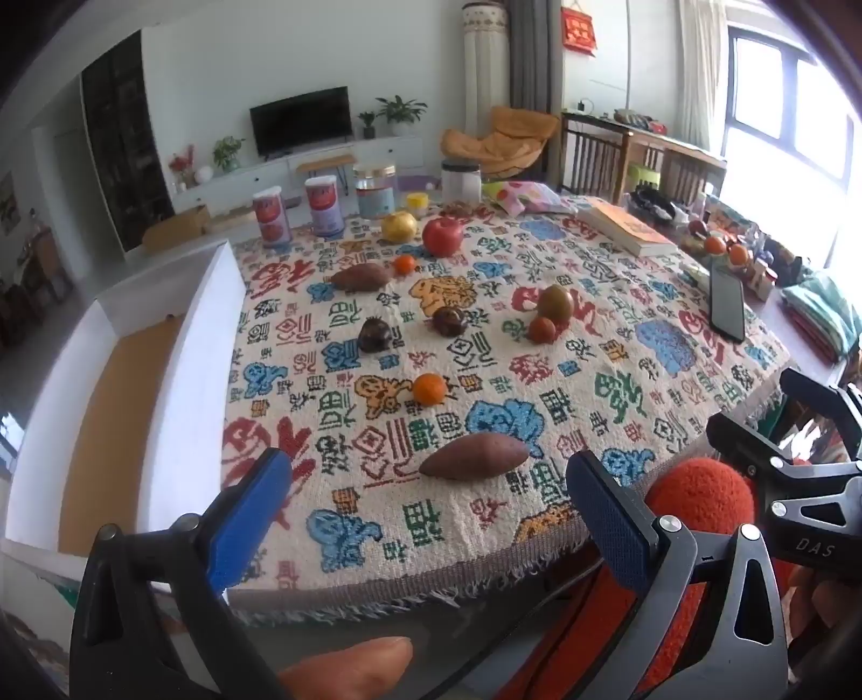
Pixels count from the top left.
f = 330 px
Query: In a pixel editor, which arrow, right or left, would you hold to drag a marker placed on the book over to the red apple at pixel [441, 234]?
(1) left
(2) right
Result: (1) left
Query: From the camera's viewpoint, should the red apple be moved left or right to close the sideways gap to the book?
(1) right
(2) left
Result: (1) right
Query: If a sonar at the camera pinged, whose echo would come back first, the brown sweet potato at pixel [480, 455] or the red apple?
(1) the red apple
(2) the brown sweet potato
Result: (2) the brown sweet potato
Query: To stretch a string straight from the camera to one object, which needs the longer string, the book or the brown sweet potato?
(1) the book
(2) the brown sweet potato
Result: (1) the book
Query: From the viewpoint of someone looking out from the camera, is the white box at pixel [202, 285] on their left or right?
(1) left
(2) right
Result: (1) left
